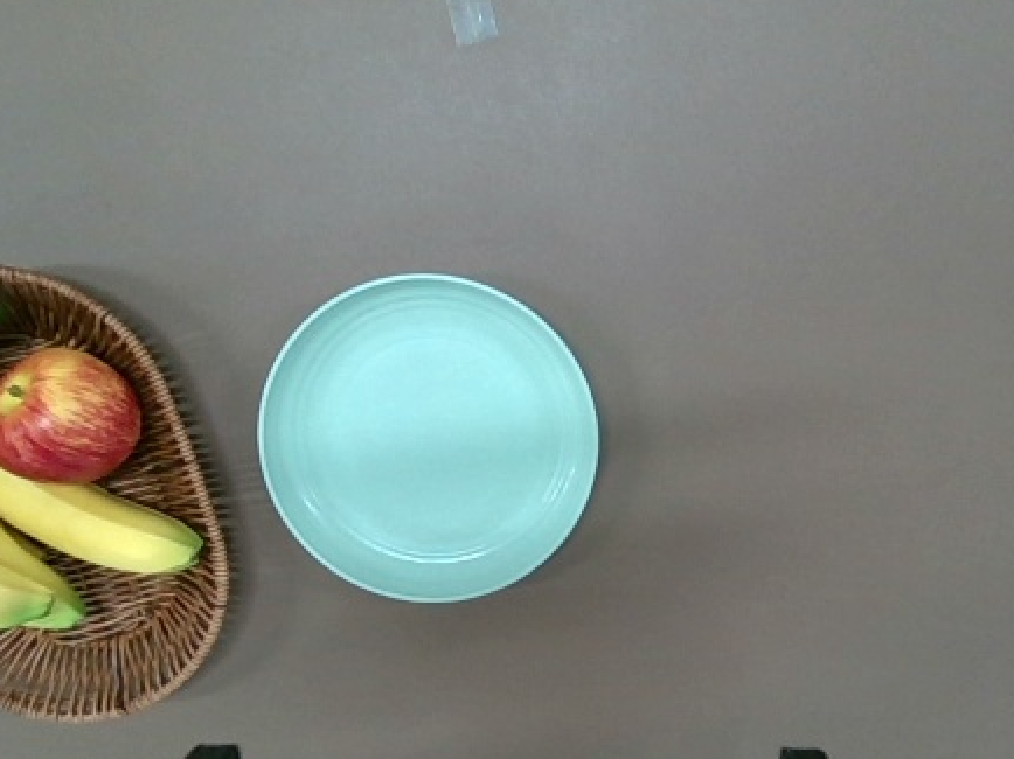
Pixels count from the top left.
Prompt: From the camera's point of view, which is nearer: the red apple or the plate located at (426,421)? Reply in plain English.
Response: The red apple, it seems.

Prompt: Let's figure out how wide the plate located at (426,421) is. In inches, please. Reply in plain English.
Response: Looks like 7.8 inches.

